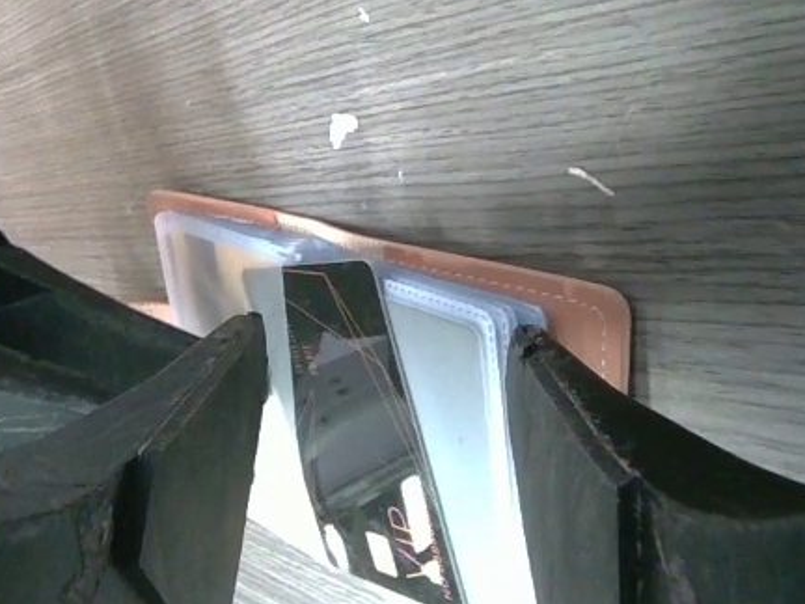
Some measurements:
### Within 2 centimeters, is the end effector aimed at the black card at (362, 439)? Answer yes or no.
no

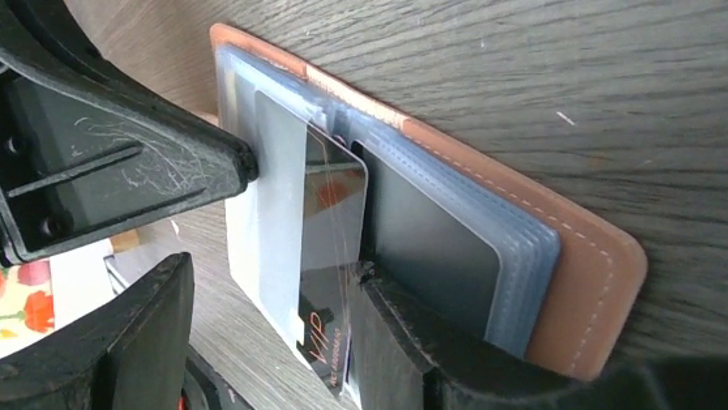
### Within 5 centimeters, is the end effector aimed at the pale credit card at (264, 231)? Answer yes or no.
yes

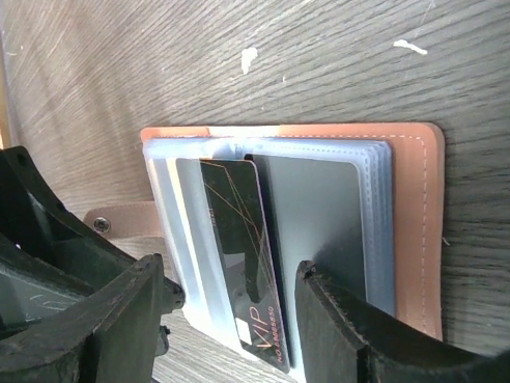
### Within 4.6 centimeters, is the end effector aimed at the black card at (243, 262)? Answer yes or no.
yes

